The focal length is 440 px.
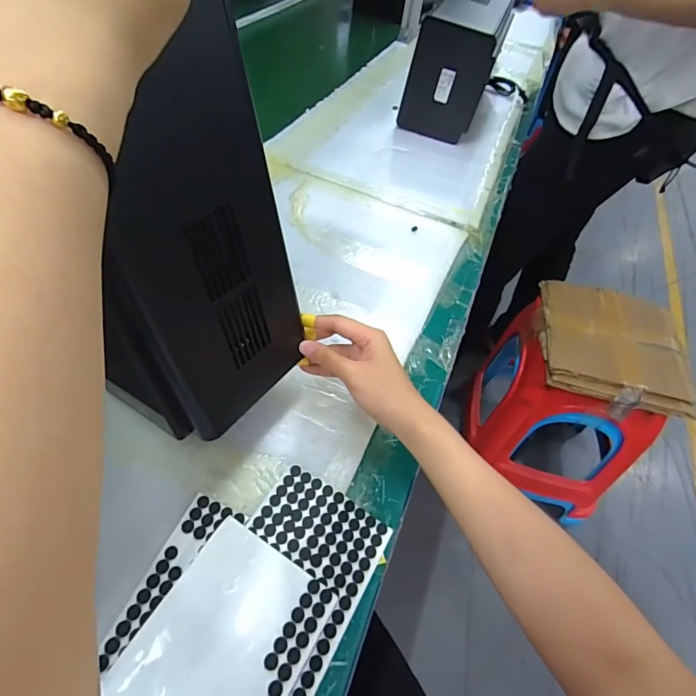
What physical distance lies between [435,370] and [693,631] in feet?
3.438

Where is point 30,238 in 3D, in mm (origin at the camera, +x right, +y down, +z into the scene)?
(-84, -29, 114)

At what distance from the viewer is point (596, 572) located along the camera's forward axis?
32.0cm

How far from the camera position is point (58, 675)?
0.093 meters

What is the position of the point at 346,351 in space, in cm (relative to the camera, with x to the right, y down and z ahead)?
(-0.1, 0.3, 43.6)

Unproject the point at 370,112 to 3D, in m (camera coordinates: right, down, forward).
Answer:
(0.048, -0.498, 0.906)

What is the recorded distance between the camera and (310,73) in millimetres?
1311

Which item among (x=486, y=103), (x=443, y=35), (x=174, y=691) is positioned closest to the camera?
(x=174, y=691)

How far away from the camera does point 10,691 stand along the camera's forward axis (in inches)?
3.32

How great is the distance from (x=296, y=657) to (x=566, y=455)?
1.177 m

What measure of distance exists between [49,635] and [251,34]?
5.158 ft

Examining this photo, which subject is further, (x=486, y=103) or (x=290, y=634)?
(x=486, y=103)

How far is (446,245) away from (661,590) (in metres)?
1.037

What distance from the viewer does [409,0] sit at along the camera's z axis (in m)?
1.198

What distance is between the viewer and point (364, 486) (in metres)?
0.410

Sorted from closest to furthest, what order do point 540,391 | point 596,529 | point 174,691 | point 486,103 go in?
point 174,691 → point 540,391 → point 486,103 → point 596,529

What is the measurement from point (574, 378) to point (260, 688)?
73.0 centimetres

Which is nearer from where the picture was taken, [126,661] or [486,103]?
[126,661]

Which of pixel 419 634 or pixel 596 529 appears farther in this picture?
pixel 596 529

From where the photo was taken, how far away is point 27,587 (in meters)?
0.091

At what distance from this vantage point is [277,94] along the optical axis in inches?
54.37

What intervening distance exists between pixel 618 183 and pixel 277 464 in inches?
35.64

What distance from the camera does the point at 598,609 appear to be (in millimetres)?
303
